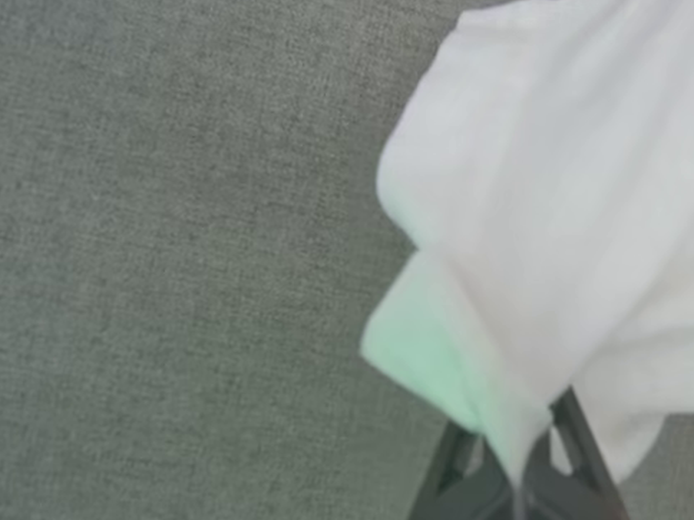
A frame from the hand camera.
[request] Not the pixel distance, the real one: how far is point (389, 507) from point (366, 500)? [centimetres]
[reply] A straight line from point (389, 507) to point (366, 500) would be 0.5 cm long.
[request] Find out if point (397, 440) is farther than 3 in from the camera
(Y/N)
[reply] Y
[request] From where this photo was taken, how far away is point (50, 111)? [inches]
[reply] The camera sees point (50, 111) at a depth of 6.5 in.
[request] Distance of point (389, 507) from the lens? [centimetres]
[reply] Looking through the camera, point (389, 507) is about 16.1 cm away.
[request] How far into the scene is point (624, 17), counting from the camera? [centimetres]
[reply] Seen from the camera, point (624, 17) lies at a depth of 14.6 cm.
